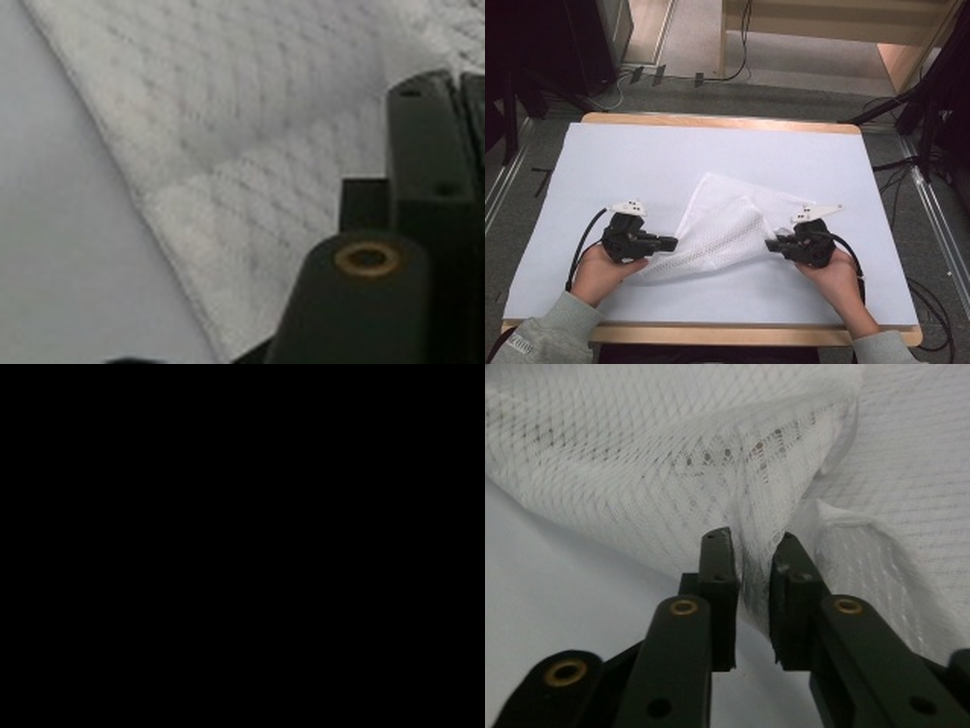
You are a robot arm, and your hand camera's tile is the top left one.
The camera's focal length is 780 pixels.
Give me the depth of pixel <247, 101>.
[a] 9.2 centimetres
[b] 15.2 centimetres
b
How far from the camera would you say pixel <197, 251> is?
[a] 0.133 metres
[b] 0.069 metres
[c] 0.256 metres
a
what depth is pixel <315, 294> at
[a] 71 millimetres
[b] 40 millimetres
a
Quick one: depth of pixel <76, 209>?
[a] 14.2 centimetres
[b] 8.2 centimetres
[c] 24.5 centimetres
a
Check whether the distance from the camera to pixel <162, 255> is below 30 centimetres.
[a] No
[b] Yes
b
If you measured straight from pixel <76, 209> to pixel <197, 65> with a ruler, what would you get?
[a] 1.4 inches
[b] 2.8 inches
a
